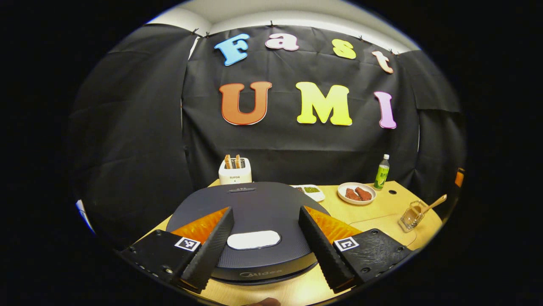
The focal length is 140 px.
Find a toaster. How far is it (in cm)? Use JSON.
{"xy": [234, 171], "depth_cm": 46.1}
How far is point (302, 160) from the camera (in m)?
0.768
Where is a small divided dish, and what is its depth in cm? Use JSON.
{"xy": [312, 190], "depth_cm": 59.4}
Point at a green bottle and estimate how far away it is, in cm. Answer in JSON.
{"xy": [382, 171], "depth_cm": 50.9}
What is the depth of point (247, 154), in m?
0.778
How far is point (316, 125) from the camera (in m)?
0.739
